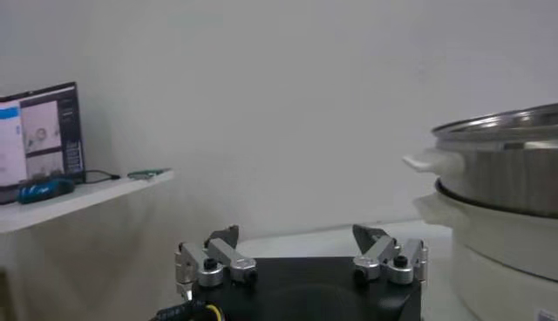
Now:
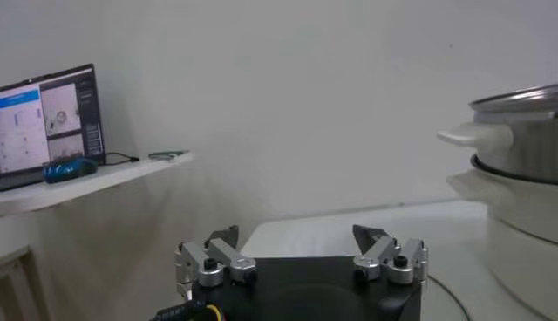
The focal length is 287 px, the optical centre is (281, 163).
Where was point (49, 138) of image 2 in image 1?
[27, 155]
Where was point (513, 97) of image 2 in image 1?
[470, 123]
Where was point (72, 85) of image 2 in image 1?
[54, 103]
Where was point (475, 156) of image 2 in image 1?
[439, 180]
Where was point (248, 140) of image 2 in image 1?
[229, 158]
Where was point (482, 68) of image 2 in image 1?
[452, 92]
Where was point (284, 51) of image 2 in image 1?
[265, 73]
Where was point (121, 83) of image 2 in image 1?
[104, 100]
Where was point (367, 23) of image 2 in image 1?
[344, 47]
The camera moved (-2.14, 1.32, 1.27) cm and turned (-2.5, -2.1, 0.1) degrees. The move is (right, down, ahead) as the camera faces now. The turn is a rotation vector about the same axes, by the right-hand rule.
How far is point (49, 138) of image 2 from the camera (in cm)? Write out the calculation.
Same point in image 1: (27, 155)
Lens distortion: small
With the camera's turn undone = (27, 155) rotated by (2.5, 2.1, -0.1) degrees = (45, 143)
Parallax in y = 143 - 138 = 5 px, too small to triangulate
Depth by eye ~ 71.9 cm
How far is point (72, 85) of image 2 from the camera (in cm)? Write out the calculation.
Same point in image 1: (54, 103)
Lens distortion: small
With the camera's turn undone = (54, 103) rotated by (2.5, 2.1, -0.1) degrees = (68, 92)
Parallax in y = 92 - 85 = 7 px, too small to triangulate
Depth by eye ~ 70.1 cm
